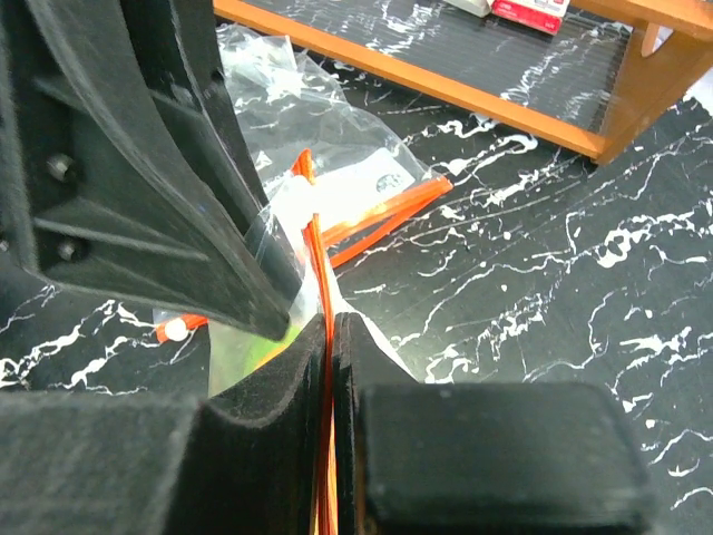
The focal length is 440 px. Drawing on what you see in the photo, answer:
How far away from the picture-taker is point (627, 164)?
0.413 m

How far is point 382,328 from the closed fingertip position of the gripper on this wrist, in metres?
0.219

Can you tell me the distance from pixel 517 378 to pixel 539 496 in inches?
13.89

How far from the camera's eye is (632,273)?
15.02 inches

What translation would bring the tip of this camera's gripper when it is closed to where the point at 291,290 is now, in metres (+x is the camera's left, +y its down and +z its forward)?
(0.014, -0.010, 0.001)

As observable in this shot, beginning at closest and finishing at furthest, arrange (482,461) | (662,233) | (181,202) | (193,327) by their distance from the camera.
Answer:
1. (482,461)
2. (181,202)
3. (193,327)
4. (662,233)

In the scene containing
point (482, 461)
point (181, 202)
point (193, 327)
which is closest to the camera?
point (482, 461)

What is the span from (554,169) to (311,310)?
34.5 centimetres

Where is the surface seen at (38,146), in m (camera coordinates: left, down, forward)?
(0.082, -0.032, 0.111)

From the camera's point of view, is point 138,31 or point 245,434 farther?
point 138,31

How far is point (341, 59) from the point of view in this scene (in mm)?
424

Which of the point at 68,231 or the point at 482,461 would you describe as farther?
the point at 68,231

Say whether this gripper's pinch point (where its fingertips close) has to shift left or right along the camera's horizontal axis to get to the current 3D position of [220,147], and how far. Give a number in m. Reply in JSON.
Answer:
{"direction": "left", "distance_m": 0.034}

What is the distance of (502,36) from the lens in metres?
0.451

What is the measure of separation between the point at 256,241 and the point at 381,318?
0.236m

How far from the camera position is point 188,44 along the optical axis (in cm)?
12.5

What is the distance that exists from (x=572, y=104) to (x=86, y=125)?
0.441m

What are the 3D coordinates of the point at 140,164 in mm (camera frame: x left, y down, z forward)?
(55, -27, 110)

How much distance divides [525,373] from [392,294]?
0.412ft

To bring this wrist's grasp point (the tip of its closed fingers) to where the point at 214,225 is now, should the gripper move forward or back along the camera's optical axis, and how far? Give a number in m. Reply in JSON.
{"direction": "back", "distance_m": 0.023}

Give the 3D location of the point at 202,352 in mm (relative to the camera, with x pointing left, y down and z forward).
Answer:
(126, 66, 356)

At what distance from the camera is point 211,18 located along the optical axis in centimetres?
13.3

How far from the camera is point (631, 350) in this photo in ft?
1.188

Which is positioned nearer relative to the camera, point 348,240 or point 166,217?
point 166,217

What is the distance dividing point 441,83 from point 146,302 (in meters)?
0.357

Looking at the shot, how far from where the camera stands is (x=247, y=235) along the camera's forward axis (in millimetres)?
143

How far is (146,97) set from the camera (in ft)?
0.364
